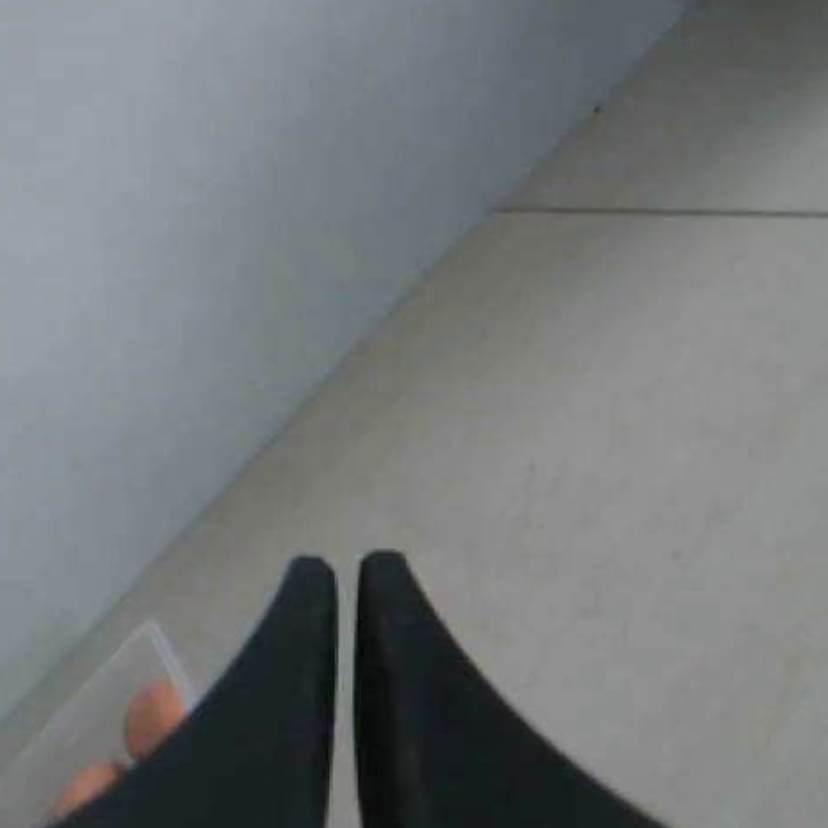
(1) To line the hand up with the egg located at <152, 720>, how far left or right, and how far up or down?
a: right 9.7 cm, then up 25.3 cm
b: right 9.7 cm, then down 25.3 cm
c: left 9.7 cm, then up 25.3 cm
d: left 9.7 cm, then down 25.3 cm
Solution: d
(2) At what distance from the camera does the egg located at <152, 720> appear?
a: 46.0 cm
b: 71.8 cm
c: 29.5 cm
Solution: a
